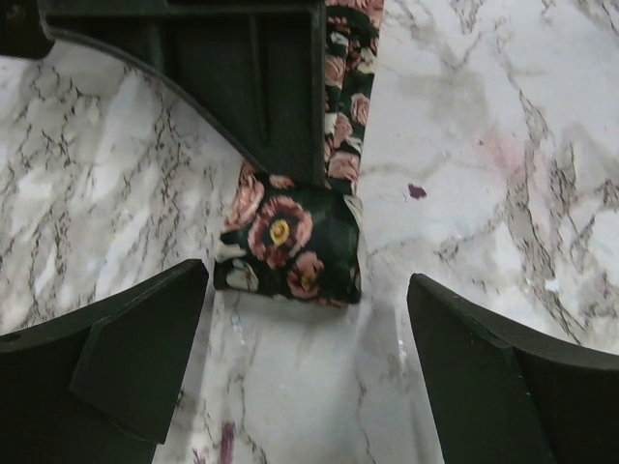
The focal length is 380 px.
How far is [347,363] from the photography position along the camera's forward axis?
15.7cm

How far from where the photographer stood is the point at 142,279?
0.538 ft

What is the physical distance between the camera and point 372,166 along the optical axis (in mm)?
193

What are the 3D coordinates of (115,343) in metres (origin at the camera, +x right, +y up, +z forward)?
(-0.047, -0.026, 0.091)

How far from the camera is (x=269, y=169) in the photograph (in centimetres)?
16.0

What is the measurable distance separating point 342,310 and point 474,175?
10.0cm

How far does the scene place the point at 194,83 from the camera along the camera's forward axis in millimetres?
148

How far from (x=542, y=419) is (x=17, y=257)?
0.197 metres

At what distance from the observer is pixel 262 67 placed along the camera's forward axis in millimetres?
141

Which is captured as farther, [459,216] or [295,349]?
[459,216]

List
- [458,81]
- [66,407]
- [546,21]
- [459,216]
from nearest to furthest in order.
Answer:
[66,407]
[459,216]
[458,81]
[546,21]

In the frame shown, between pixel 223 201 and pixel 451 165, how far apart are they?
11.7cm

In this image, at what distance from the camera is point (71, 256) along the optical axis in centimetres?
16.6

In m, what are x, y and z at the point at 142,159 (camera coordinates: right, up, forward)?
(-0.084, 0.038, 0.186)

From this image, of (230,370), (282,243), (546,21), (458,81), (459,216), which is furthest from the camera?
(546,21)

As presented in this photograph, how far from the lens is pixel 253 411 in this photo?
148 mm

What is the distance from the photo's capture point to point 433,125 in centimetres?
20.6

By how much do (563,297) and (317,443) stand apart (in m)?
0.129

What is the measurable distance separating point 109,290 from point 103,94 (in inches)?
4.24

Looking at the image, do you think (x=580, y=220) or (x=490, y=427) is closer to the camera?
(x=490, y=427)

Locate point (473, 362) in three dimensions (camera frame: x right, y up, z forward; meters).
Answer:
(0.040, -0.031, 0.093)
